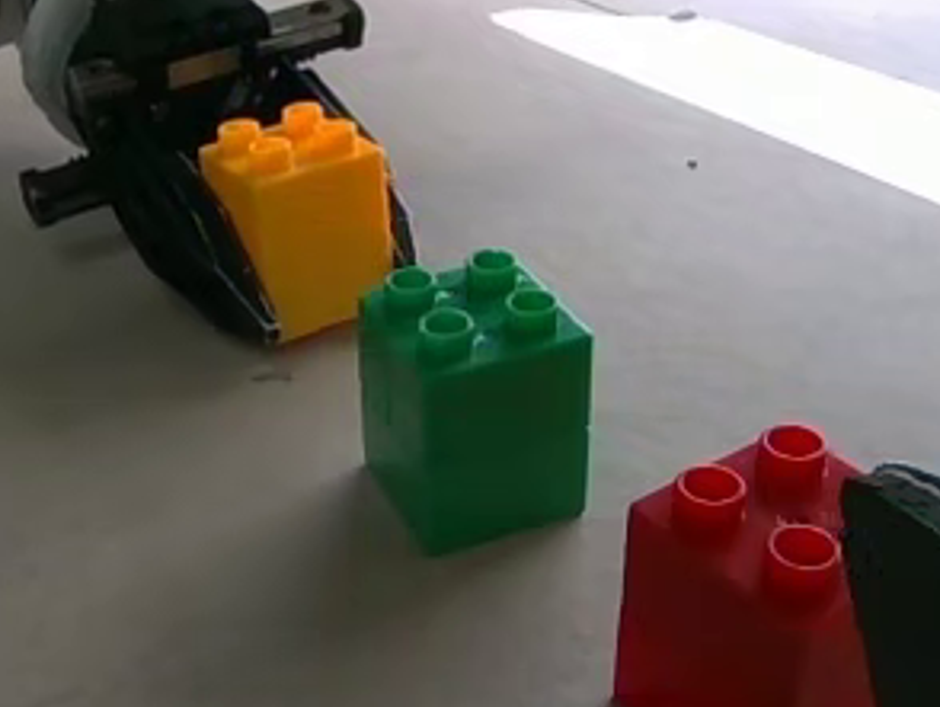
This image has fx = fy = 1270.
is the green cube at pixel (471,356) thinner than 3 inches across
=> Yes
